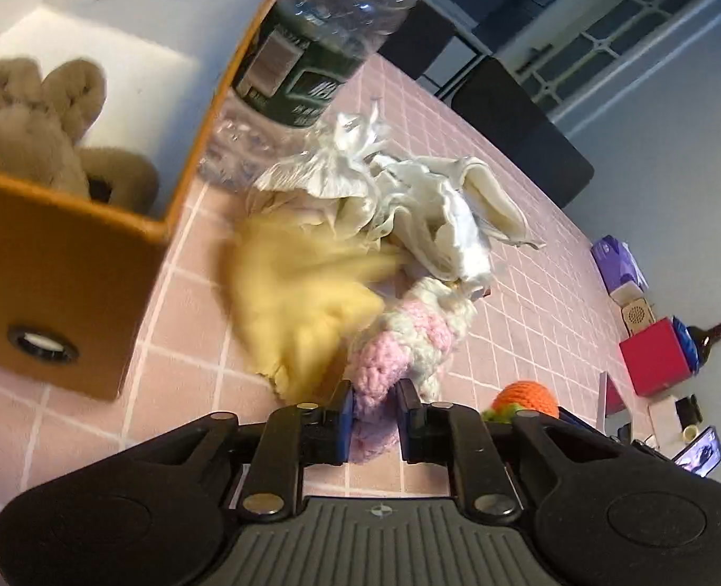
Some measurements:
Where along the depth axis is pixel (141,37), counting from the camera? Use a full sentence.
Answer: The scene depth at pixel (141,37) is 9.5 in.
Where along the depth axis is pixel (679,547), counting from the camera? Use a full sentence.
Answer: The scene depth at pixel (679,547) is 1.3 in.
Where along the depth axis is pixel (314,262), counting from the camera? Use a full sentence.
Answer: The scene depth at pixel (314,262) is 7.9 in.
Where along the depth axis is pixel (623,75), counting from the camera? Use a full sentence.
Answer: The scene depth at pixel (623,75) is 38.6 in.
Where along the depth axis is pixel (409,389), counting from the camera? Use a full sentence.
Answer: The scene depth at pixel (409,389) is 5.1 in.
